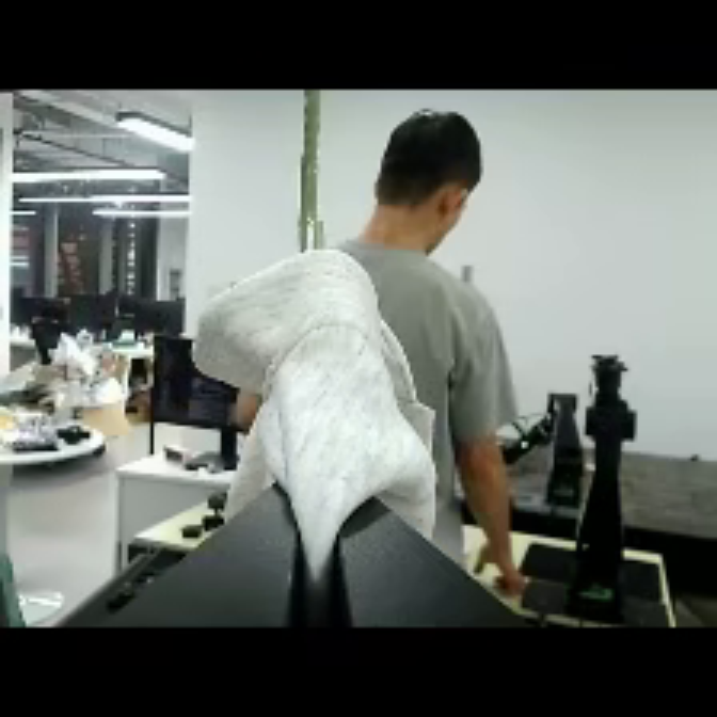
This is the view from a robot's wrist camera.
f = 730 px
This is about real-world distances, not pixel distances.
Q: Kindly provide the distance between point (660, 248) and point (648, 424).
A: 1.8 ft
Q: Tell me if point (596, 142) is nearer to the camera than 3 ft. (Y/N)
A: N
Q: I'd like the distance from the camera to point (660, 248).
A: 7.4 ft
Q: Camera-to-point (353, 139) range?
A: 7.8 ft
